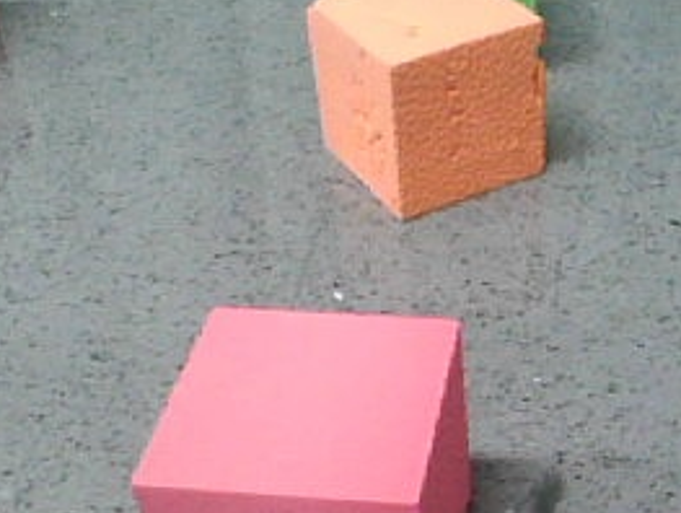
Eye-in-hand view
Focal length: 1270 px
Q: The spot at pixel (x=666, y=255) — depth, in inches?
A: From where the picture was taken, the spot at pixel (x=666, y=255) is about 16 in away.
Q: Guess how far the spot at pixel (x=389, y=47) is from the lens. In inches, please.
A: From where the picture was taken, the spot at pixel (x=389, y=47) is about 17 in away.
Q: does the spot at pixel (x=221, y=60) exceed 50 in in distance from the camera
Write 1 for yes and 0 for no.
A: 0
